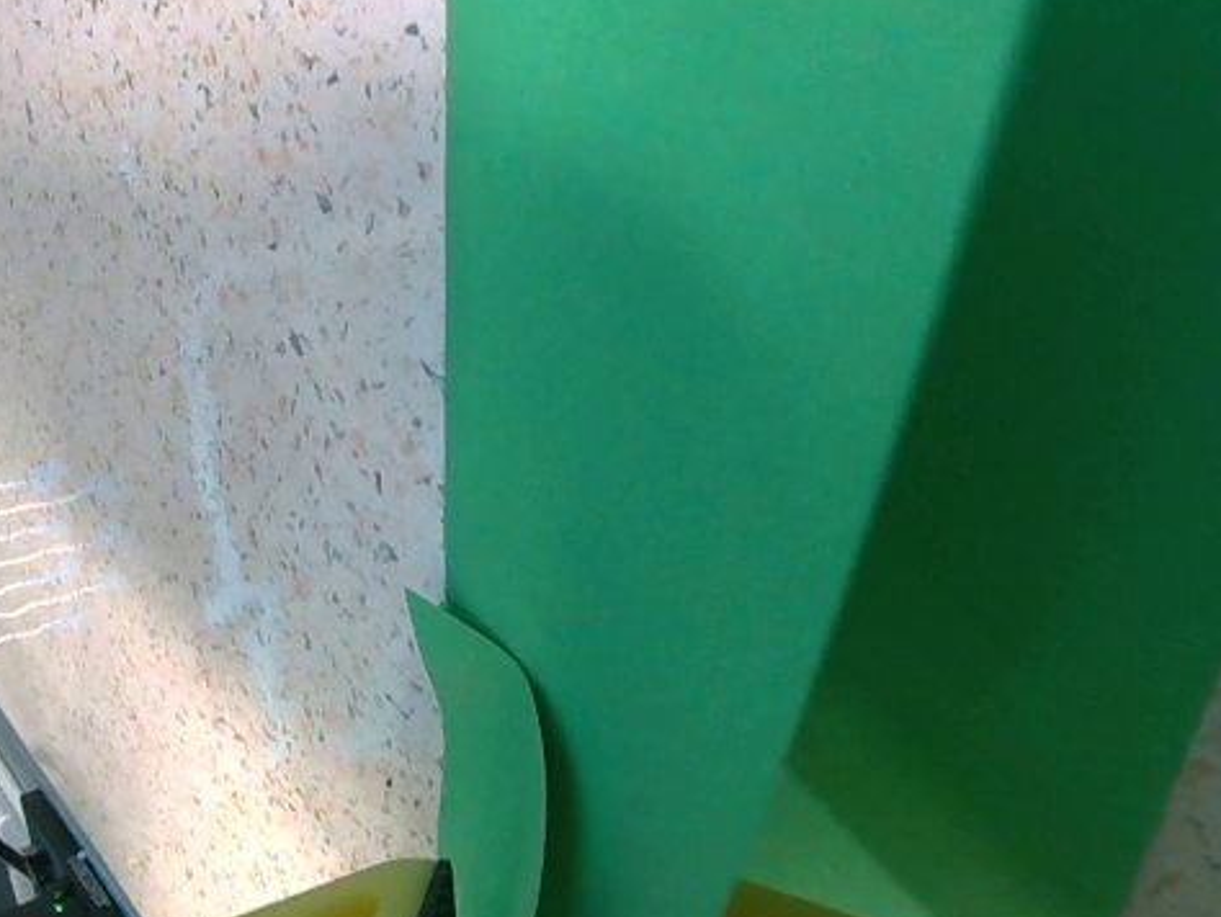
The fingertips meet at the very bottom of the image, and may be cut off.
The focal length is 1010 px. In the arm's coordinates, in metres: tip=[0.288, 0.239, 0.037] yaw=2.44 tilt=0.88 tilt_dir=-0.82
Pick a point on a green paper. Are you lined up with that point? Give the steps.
Green paper: pixel (488, 714)
Spot straight below the gripper: (751, 779)
Error right in the image ≈ -0.035 m
Error up in the image ≈ -0.005 m (measured parallel to the ground, though from here the point appears above the landing spot)
Image right, in the arm's axes = (cos(yaw), sin(yaw)) = (cos(2.44), sin(2.44)) = (-0.764, 0.645)
Image up, in the arm's axes = (-sin(yaw), cos(yaw)) = (-0.645, -0.764)
Move = error right × image right + error up × image up = -0.035 × (-0.764, 0.645) + (-0.005) × (-0.645, -0.764) = (0.030, -0.019) m
New position = tip + move = (0.288, 0.239) + (0.030, -0.019) = (0.318, 0.220) m
Distance to move = √(0.030² + (-0.019)²) = 0.036 m
Lined up (within 0.02 m)? 0.036 ≥ 0.02, so no
